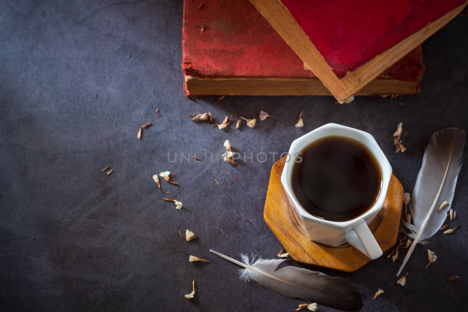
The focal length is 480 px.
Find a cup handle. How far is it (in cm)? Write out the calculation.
Pixel: (364, 240)
Edge pixels: (353, 227), (378, 257)
Size in pixels = √((378 - 353)² + (257 - 227)²) = 39 px
True size ≈ 2.9 cm
Distance = focal length · true size / size in pixels = 480 · 2.9 / 39 = 35.7 cm
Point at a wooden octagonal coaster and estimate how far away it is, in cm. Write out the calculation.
Pixel: (319, 251)
Edge pixels: (265, 222), (397, 234)
Size in pixels = √((397 - 265)² + (234 - 222)²) = 133 px
True size ≈ 12.2 cm
Distance = focal length · true size / size in pixels = 480 · 12.2 / 133 = 44.0 cm
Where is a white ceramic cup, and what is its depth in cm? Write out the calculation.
Pixel: (349, 226)
Edge pixels: (324, 125), (369, 257)
Size in pixels = √((369 - 324)² + (257 - 125)²) = 139 px
True size ≈ 10.7 cm
Distance = focal length · true size / size in pixels = 480 · 10.7 / 139 = 36.9 cm
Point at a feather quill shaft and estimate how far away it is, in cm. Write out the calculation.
Pixel: (433, 181)
Edge pixels: (397, 275), (454, 127)
Size in pixels = √((454 - 397)² + (275 - 127)²) = 159 px
True size ≈ 15.9 cm
Distance = focal length · true size / size in pixels = 480 · 15.9 / 159 = 48.0 cm
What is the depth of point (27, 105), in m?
0.549
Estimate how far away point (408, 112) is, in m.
0.529
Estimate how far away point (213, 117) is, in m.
0.534
